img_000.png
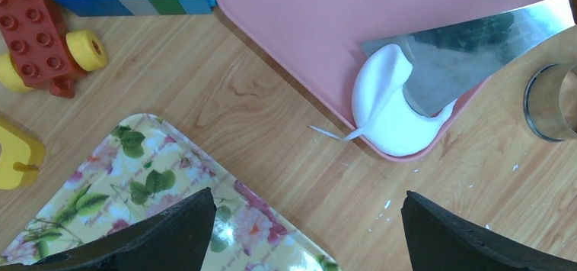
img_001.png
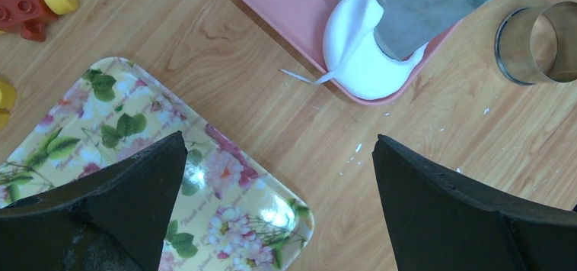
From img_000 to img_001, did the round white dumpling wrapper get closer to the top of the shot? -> yes
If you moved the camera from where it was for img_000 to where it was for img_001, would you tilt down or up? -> down
